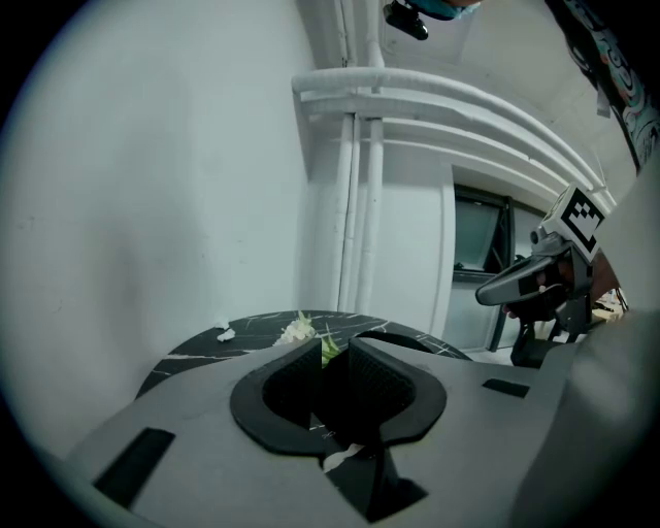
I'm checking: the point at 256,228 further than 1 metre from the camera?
No.
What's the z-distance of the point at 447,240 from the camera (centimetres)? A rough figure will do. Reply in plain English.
Measured from the camera, the point at 447,240 is 99 centimetres away.
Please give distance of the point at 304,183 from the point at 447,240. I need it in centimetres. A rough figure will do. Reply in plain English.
A straight line from the point at 304,183 to the point at 447,240 would be 112 centimetres long.
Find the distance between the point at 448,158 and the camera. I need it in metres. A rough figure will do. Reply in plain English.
The point at 448,158 has a depth from the camera of 0.96 metres.
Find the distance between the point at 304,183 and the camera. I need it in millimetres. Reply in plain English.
The point at 304,183 is at a depth of 1051 millimetres.
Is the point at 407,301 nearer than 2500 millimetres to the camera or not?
Yes.
